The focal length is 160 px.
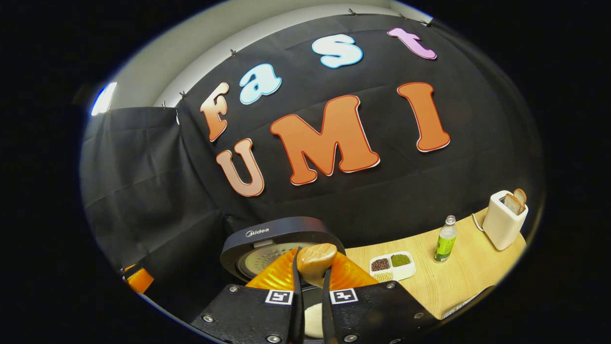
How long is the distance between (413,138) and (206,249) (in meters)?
1.258

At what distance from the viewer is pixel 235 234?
207 mm

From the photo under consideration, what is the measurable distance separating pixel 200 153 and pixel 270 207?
2.150 feet

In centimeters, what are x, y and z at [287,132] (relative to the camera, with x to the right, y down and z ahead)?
(-7.6, -18.6, 62.5)

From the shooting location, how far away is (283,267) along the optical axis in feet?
0.317

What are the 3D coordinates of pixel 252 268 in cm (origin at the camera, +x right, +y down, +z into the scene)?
(-10.2, 20.4, 23.0)

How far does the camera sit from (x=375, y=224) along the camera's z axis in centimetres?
61.0

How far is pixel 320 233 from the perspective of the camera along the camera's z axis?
0.203m

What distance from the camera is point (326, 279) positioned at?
3.14 inches

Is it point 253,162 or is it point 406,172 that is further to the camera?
point 253,162

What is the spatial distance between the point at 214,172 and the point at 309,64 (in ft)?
2.951

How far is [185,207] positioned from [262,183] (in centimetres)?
56.6

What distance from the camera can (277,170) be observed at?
70.1cm

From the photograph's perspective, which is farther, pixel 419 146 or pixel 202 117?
pixel 202 117

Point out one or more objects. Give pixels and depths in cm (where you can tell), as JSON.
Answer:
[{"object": "spoon handle", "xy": [315, 257], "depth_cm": 9.8}, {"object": "cooker lid", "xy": [281, 235], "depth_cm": 19.1}, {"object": "wooden table", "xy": [455, 281]}, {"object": "green bottle", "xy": [445, 240]}]

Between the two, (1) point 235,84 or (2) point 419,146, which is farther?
(1) point 235,84

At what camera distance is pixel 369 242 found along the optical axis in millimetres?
637

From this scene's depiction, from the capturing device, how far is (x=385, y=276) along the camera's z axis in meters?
0.365
